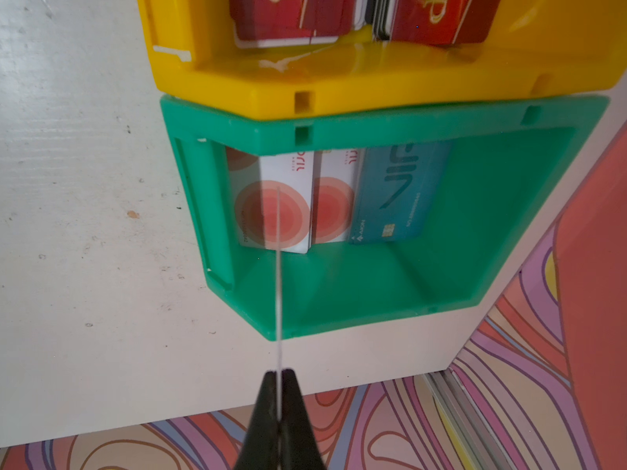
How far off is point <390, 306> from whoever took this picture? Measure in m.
That's 0.174 m.
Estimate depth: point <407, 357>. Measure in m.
Somewhere near 0.399 m.
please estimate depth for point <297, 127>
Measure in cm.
That's 9.1 cm.
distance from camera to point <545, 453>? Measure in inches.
About 14.2 in.
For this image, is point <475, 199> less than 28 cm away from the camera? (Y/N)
Y
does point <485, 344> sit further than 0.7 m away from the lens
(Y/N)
N
